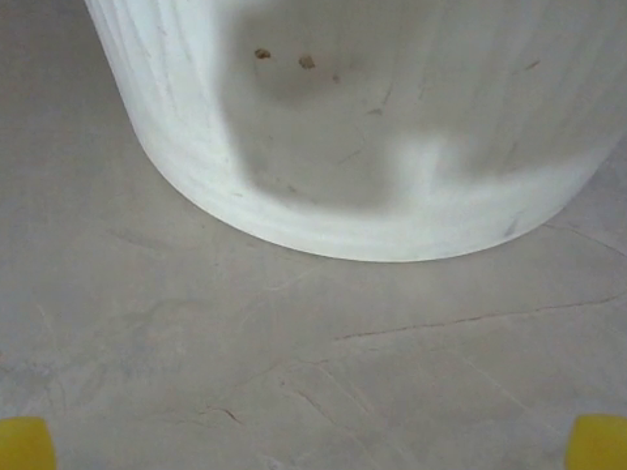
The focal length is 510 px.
* **farther from viewpoint point (365,20) vs point (600,94):** point (600,94)
* **depth reading for point (238,462) (mm):** 138
* **depth at point (38,462) (mm):** 87
* **depth of point (575,282) (mm):** 182
* **direct distance point (575,282)–point (600,94) (mm):** 74
* **nearer of point (169,170) and point (447,422):** point (447,422)
